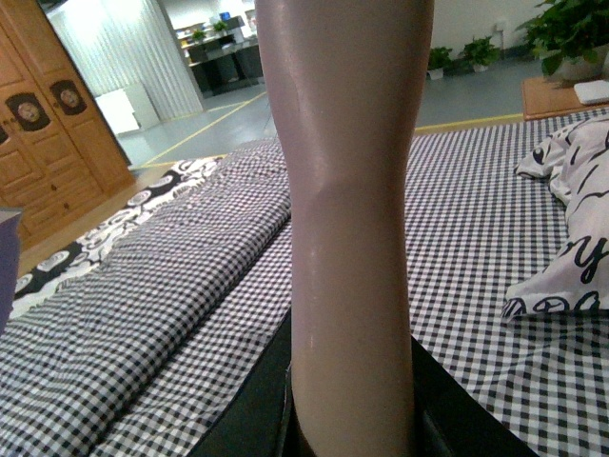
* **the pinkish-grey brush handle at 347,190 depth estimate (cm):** 7.3
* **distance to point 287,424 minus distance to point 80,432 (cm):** -59.5
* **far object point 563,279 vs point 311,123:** point 563,279
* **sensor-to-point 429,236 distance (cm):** 92.8
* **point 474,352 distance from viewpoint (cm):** 61.5
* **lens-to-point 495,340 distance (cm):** 62.3
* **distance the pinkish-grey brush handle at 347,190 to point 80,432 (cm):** 79.8
